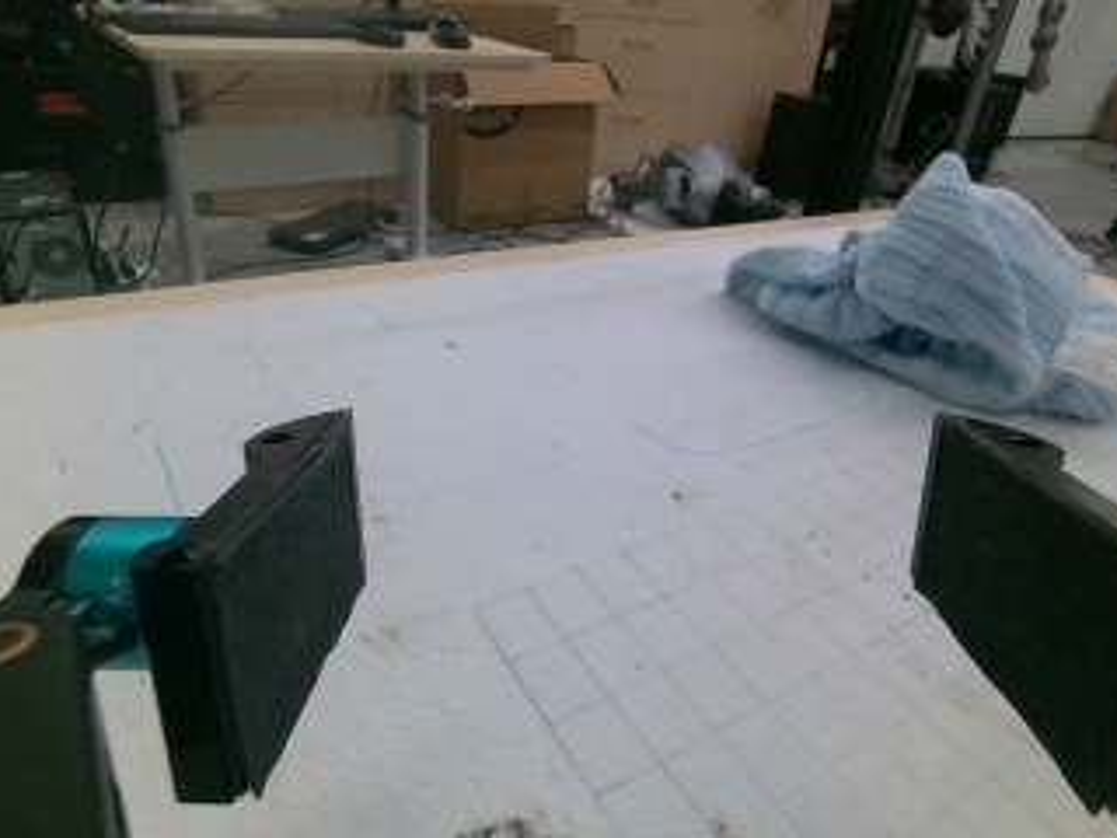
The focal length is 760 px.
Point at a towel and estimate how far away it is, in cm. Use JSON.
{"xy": [954, 298], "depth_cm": 37.3}
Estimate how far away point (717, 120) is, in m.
3.098
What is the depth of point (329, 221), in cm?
234.7
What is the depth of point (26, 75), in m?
2.146
